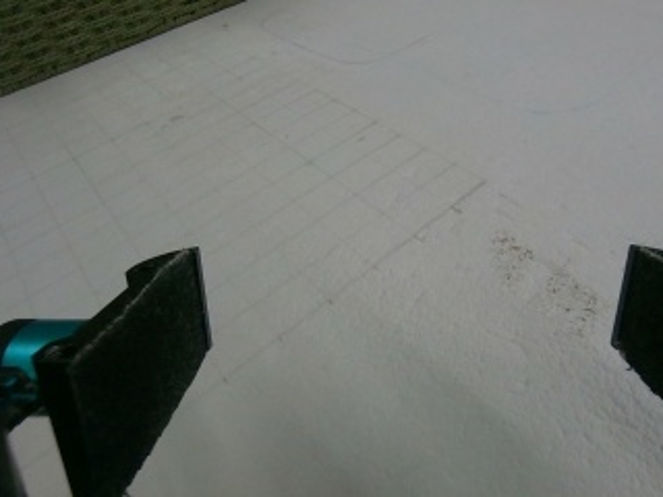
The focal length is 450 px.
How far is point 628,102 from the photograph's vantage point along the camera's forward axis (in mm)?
232

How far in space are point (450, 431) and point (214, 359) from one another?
0.088 m

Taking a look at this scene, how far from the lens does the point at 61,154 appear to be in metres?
0.291

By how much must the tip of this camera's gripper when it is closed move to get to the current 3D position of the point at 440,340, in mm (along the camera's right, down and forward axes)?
(22, 26, 46)

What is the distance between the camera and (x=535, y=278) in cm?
16.8

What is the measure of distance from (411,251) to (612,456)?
0.099 metres

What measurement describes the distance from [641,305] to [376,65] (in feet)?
0.862

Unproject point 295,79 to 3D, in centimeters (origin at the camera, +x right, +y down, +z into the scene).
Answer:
(-2.4, -11.5, 30.9)

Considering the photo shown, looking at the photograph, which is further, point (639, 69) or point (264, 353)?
point (639, 69)

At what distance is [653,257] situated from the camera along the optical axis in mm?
78

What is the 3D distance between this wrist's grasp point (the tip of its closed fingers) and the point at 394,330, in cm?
5.8

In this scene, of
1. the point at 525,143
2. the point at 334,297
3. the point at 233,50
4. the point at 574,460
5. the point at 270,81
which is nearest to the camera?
the point at 574,460

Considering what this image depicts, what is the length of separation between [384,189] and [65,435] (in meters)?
0.177

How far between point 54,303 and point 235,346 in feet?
0.298

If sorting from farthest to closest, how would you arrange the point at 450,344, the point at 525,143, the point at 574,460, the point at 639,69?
the point at 639,69, the point at 525,143, the point at 450,344, the point at 574,460

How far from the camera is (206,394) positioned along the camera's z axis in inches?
6.30

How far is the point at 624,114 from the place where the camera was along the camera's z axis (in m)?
0.226

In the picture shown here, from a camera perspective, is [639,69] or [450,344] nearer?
[450,344]

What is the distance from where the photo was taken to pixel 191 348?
8.9 centimetres

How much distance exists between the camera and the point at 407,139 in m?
0.241

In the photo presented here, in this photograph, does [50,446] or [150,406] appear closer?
[150,406]

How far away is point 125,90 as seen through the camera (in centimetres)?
33.8

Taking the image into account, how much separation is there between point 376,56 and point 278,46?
3.32 inches

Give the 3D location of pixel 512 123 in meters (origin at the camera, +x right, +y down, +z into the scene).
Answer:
(0.098, -0.068, 0.236)

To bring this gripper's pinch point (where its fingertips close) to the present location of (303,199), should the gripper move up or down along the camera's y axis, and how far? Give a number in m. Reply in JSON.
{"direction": "up", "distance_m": 0.030}

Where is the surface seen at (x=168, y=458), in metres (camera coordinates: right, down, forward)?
(-0.052, 0.067, 0.147)

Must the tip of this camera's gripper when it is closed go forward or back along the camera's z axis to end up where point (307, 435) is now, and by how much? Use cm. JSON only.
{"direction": "forward", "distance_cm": 3.2}
